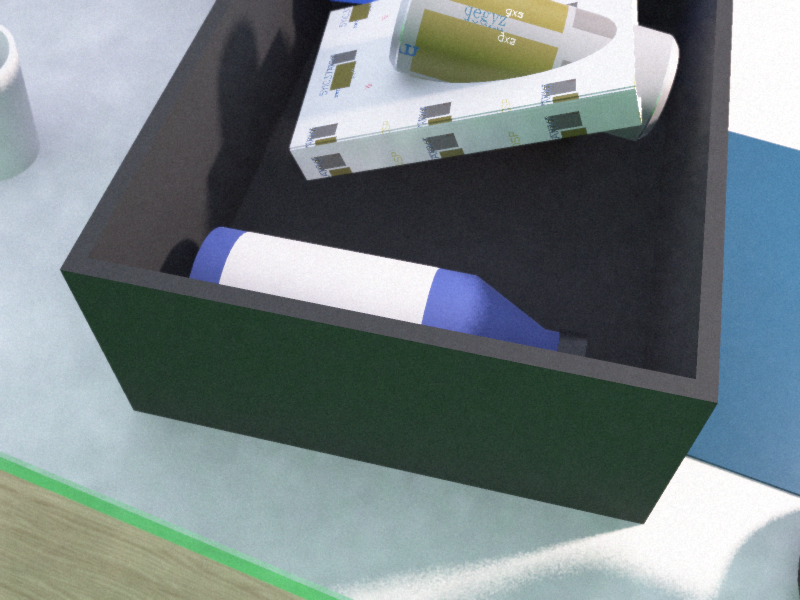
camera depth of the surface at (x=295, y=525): 41.9 centimeters
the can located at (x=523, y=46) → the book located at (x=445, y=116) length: 4.8 centimeters
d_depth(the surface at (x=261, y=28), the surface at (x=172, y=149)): 8.7 centimeters
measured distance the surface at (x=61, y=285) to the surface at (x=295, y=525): 20.0 centimeters
